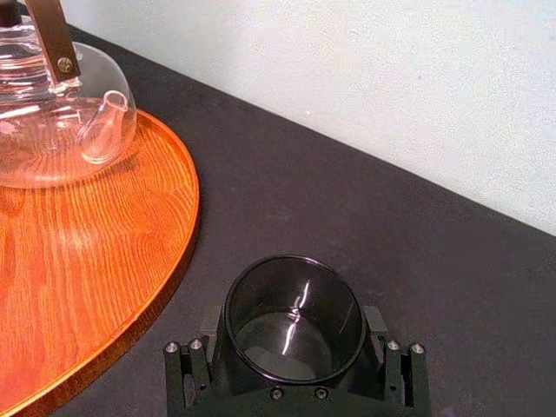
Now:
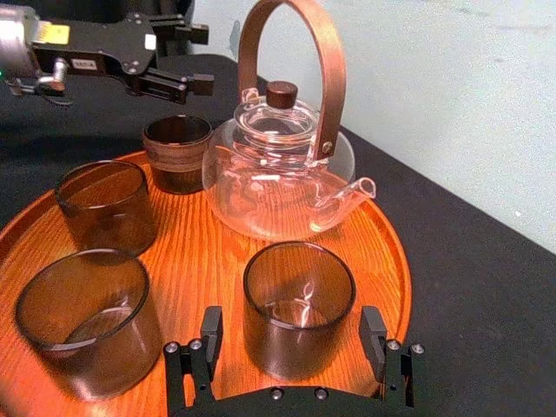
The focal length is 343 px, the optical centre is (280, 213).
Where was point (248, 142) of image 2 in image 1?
out of view
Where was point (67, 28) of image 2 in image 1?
out of view
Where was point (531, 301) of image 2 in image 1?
[314, 184]
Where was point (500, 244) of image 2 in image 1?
[293, 141]
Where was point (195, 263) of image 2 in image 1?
out of view
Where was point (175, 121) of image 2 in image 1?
out of view
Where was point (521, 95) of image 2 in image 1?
out of view
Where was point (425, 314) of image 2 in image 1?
[220, 218]
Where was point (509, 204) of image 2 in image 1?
[298, 104]
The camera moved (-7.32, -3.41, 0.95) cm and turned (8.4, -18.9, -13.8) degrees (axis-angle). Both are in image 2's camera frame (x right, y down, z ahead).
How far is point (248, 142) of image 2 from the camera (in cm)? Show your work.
In image 1: out of view, so can't triangulate
Depth by eye ≈ 28.2 cm
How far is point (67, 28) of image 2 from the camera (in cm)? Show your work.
In image 1: out of view, so can't triangulate
Depth by eye ≈ 30.9 cm
